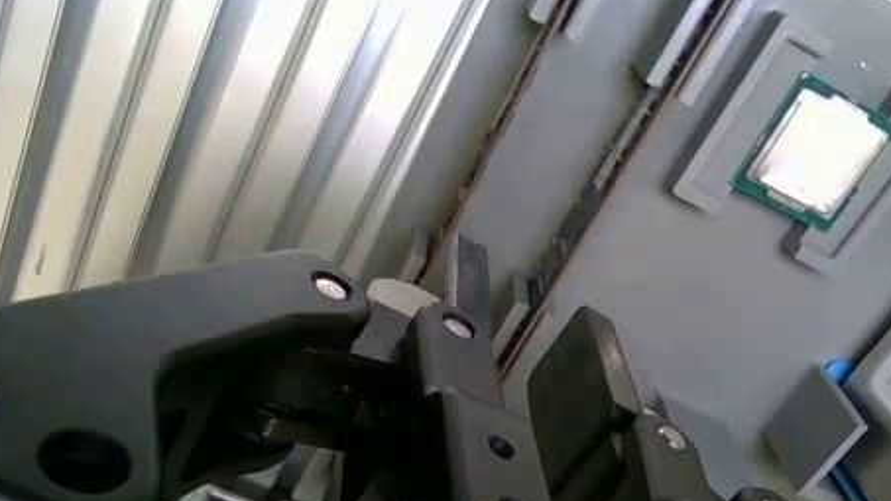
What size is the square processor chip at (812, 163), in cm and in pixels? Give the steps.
True size ≈ 3.6 cm
Endpoints: (782, 210), (852, 102)
Size in pixels = sqrt((852 - 782)^2 + (210 - 102)^2) = 129 px
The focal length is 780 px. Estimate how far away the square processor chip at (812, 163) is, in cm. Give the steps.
Distance from the camera = focal length * true size / size in pixels = 780 * 3.6 / 129 = 21.8 cm
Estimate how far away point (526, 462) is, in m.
0.091
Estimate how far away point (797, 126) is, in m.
0.227
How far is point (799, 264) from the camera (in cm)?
26.1
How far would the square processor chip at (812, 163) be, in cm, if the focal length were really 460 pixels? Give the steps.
Distance from the camera = focal length * true size / size in pixels = 460 * 3.6 / 129 = 12.8 cm
